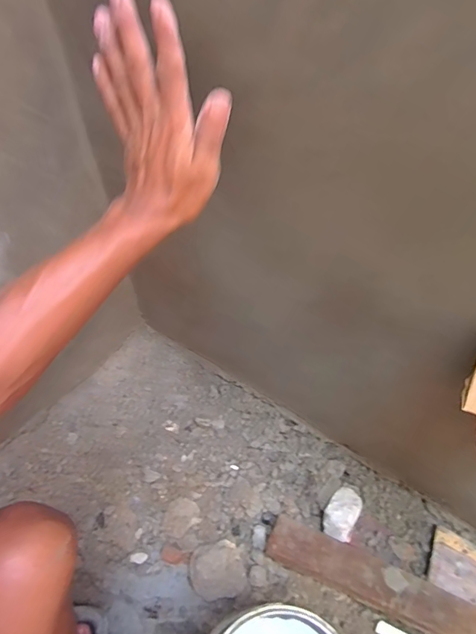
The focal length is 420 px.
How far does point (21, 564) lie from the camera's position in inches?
13.56

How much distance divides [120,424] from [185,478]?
0.521ft

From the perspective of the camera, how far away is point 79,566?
0.641m

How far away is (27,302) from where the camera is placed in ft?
1.043

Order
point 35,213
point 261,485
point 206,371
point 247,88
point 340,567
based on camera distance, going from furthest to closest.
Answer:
point 206,371, point 261,485, point 340,567, point 35,213, point 247,88

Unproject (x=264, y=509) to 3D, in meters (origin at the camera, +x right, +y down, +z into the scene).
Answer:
(0.045, 0.321, 0.700)

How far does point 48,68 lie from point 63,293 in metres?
0.242

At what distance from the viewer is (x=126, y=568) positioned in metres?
0.654

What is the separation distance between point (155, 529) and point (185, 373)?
276 mm

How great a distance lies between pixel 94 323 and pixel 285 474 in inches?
16.38

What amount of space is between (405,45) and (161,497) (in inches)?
26.94

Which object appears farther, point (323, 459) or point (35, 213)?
point (323, 459)

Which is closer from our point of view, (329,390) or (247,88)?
(247,88)

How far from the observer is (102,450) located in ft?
2.443

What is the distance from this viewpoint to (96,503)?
0.686 m

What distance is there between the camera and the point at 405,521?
710 millimetres

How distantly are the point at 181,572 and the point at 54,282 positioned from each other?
1.774 feet

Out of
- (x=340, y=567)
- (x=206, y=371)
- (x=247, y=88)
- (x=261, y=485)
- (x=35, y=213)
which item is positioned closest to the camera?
(x=247, y=88)

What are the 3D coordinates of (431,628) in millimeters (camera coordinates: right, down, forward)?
(270, 435, 586)

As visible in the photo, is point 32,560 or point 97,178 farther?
point 97,178

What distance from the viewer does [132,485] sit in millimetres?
710

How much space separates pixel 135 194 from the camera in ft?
1.148

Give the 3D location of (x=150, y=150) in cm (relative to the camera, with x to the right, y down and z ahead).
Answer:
(-7.1, -13.5, 34.0)
